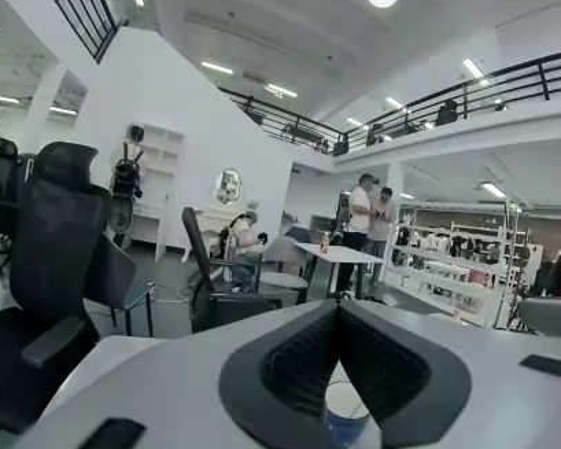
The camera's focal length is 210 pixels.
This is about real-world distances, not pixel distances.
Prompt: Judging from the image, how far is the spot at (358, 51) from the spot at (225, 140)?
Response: approx. 4.68 m

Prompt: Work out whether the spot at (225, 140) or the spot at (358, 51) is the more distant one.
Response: the spot at (358, 51)

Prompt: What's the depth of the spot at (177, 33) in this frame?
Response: approx. 4.67 m

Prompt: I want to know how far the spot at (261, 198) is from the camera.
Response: approx. 3.55 m

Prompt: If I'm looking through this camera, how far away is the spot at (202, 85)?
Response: approx. 2.95 m

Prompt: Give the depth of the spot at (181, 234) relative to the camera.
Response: approx. 3.20 m

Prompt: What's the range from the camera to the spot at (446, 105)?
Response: approx. 2.50 m

